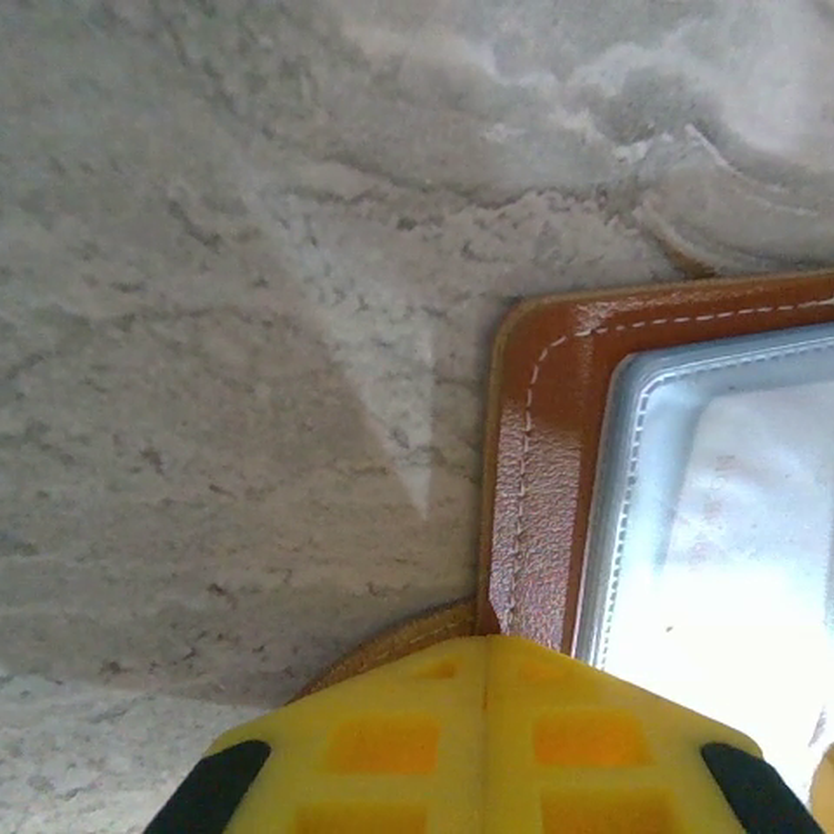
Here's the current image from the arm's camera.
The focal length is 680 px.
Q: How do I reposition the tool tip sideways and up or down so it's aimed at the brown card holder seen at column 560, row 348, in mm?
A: Shift it 8 mm to the right and 47 mm up.
